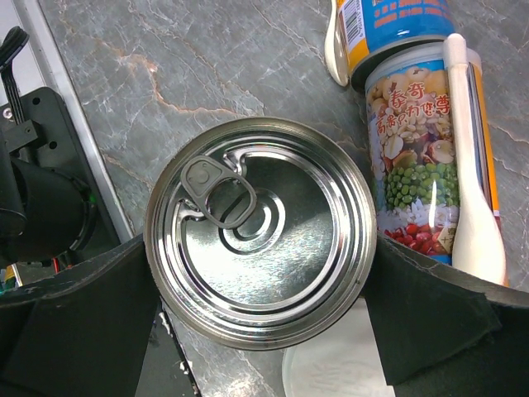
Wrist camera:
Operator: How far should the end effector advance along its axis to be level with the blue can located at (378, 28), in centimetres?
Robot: 11.2
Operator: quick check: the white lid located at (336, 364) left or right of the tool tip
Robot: right
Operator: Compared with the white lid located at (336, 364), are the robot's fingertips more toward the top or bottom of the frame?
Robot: top
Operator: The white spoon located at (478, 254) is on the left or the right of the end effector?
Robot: right
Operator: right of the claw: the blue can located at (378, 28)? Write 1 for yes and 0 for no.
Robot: 1
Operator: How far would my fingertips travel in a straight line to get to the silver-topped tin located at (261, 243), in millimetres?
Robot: 32
